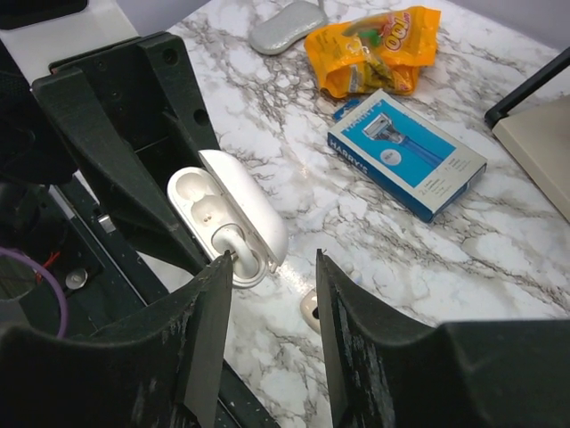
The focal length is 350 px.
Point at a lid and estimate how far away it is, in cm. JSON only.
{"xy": [248, 200], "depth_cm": 15.6}
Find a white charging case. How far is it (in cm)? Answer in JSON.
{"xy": [216, 200], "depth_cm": 17.1}
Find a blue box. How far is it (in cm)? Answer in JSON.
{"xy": [406, 155], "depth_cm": 48.0}
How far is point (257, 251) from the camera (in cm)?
16.5
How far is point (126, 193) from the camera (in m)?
0.166
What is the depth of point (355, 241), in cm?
46.4
